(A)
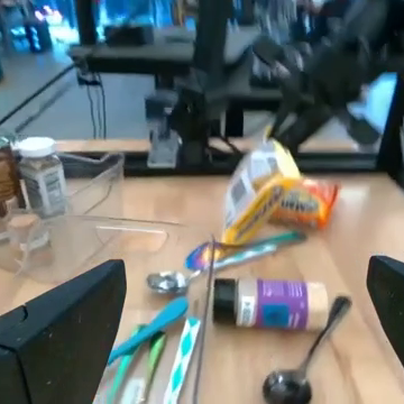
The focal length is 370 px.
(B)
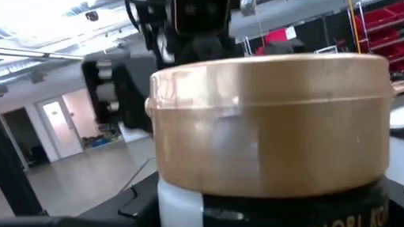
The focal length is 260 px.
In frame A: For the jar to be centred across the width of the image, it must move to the right.
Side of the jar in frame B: right.
